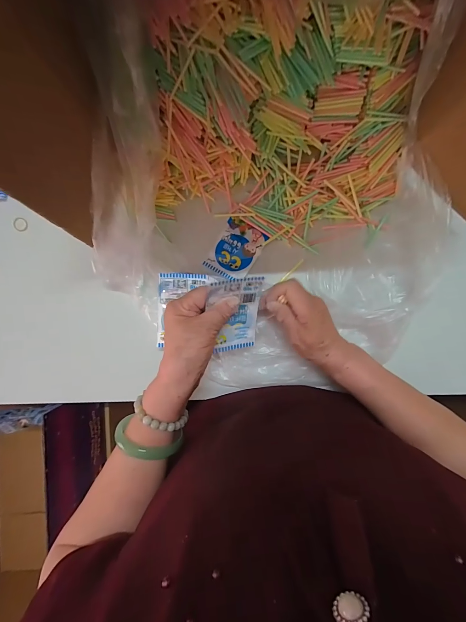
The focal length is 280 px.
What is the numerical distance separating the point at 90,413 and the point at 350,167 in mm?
651

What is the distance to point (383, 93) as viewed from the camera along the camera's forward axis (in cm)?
36.4

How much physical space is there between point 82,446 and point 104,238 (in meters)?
0.41

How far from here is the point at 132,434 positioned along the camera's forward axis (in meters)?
0.30

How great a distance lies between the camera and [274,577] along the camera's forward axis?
175mm

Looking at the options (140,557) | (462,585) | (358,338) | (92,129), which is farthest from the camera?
(358,338)

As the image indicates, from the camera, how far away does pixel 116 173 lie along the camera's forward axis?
33.7 centimetres

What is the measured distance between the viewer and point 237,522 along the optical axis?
0.669ft

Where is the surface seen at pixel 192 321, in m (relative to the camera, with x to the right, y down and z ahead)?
(-0.045, 0.011, 0.312)

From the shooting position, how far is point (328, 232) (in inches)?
16.08

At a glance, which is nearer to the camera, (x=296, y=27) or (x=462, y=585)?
(x=462, y=585)

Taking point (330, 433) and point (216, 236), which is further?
point (216, 236)

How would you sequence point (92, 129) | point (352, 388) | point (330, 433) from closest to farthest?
point (330, 433)
point (92, 129)
point (352, 388)

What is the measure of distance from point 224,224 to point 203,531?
1.176 feet

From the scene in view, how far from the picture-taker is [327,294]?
15.77 inches

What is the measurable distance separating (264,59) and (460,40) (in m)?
0.20

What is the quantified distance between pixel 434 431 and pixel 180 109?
0.49 metres

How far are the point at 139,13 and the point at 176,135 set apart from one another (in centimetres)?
11.5

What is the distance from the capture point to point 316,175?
15.62 inches

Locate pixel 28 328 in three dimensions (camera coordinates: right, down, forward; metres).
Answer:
(-0.403, 0.035, 0.558)

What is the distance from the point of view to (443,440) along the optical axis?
0.32 meters

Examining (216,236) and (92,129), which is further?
(216,236)

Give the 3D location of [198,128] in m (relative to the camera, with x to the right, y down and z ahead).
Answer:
(-0.044, -0.229, 0.355)
